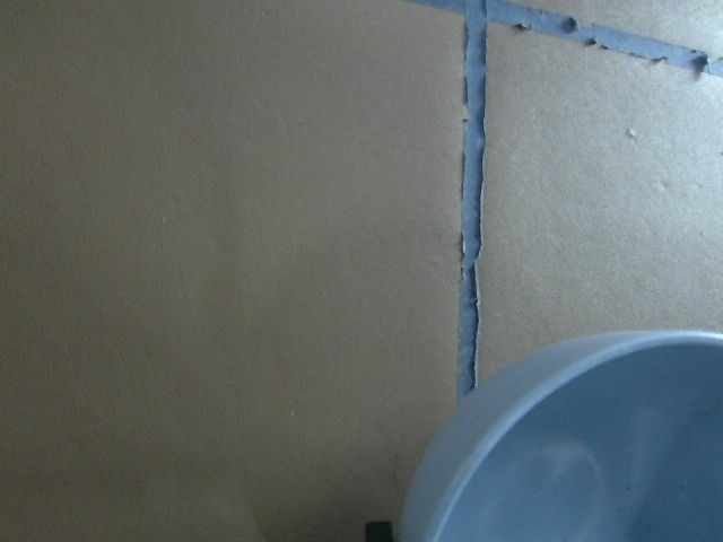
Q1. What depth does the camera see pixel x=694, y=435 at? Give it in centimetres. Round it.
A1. 18 centimetres

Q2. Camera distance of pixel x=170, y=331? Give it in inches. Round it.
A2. 7 inches

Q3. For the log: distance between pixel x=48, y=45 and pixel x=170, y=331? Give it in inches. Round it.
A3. 4 inches

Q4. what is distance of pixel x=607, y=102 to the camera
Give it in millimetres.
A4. 229 millimetres

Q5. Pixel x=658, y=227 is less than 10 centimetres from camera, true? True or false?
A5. false

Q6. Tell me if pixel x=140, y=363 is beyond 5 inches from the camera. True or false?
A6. true

